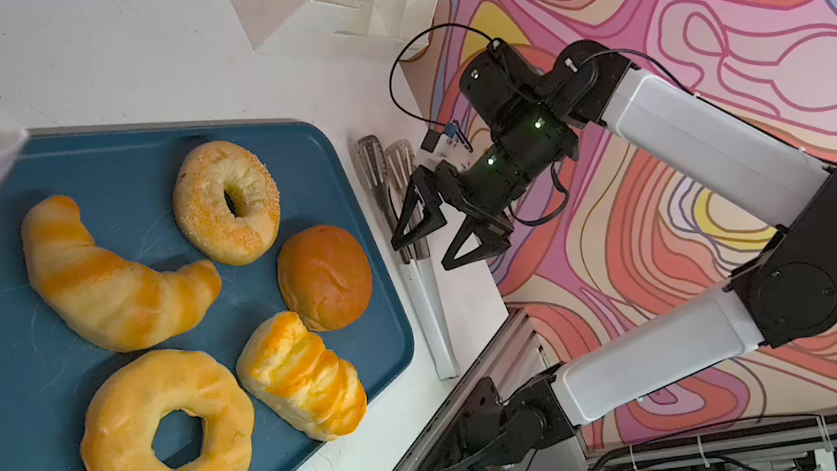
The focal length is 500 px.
Q1. Is the bun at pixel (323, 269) narrow enough for fingers limited to a 0.2m opening?
A: No
B: Yes
A1. B

Q2. Horizontally in the image, is the croissant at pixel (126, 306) on the left or the right of the bun?
A: right
B: left
A2. B

Q3. Looking at the croissant, would the bun have to come closer to the camera or go farther from it to end up there?
A: closer
B: farther
A3. A

